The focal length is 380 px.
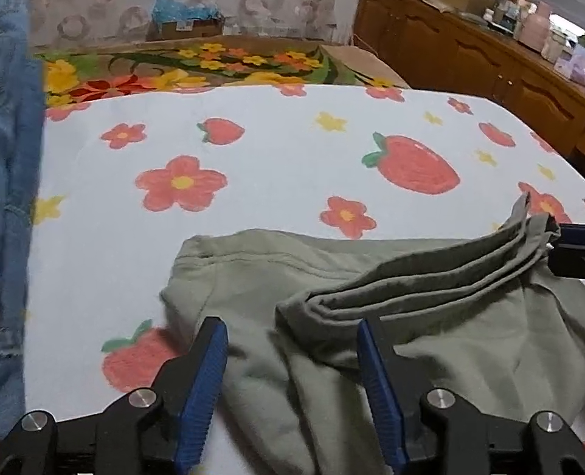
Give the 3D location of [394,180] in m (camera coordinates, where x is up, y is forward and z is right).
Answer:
(0.039, 0.253, 0.071)

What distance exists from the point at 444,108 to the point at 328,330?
33.3cm

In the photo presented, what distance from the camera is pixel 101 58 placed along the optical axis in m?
0.930

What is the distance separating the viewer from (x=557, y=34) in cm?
114.0

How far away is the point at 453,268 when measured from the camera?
0.539 feet

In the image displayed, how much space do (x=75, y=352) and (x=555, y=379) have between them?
0.227 metres

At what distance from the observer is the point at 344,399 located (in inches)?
4.73

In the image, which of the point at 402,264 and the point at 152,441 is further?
the point at 402,264

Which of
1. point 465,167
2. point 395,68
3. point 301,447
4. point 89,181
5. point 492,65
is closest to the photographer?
point 301,447

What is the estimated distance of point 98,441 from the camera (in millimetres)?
60

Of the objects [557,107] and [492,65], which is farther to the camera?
[492,65]

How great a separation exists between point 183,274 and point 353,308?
2.76 inches

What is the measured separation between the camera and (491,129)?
362mm

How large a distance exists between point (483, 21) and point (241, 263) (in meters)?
1.786

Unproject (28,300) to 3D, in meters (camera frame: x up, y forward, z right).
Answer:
(-0.030, 0.142, -0.122)

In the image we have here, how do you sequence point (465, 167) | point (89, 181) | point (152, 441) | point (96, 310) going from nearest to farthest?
1. point (152, 441)
2. point (96, 310)
3. point (89, 181)
4. point (465, 167)

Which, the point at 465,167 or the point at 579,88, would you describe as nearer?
the point at 465,167

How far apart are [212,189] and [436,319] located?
141 millimetres

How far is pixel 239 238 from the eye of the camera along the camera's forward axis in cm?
17.4

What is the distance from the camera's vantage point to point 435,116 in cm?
34.7

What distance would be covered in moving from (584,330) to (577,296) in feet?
0.095

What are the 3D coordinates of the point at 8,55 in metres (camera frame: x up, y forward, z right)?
(0.090, 0.130, -0.141)

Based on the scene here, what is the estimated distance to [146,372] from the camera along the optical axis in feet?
0.440
